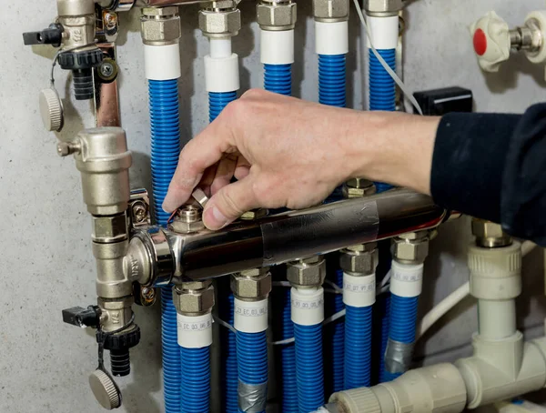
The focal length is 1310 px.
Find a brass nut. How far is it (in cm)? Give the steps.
Location: (220, 23)
Opposite edges: (199, 23), (240, 22)
Size in pixels = sqrt((240 - 199)^2 + (23 - 22)^2) = 41 px
True size: about 3.4 cm
Distance from the camera = focal length * true size / size in pixels = 1310 * 3.4 / 41 = 108.6 cm
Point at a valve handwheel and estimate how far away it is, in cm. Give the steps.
Location: (491, 41)
Opposite edges: (490, 12), (492, 71)
Size in pixels = sqrt((492 - 490)^2 + (71 - 12)^2) = 59 px
True size: about 5.4 cm
Distance from the camera = focal length * true size / size in pixels = 1310 * 5.4 / 59 = 119.9 cm
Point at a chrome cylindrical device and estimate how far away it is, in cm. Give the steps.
Location: (104, 169)
Opposite edges: (100, 127), (109, 215)
Size in pixels = sqrt((109 - 100)^2 + (215 - 127)^2) = 88 px
True size: about 6.9 cm
Distance from the camera = focal length * true size / size in pixels = 1310 * 6.9 / 88 = 102.7 cm
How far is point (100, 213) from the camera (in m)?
1.040
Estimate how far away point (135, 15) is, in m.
1.088
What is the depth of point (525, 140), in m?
0.922
